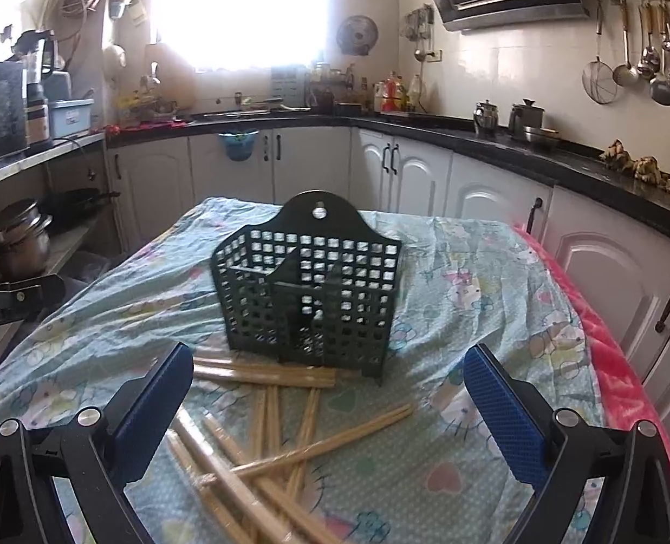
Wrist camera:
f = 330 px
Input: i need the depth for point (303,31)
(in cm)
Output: 174.6
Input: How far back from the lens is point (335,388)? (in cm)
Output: 30.6
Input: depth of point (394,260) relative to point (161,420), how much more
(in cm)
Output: 24.0
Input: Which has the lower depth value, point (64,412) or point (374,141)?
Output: point (64,412)
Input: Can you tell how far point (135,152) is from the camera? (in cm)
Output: 130.3
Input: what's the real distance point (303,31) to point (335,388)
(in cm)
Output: 221.9
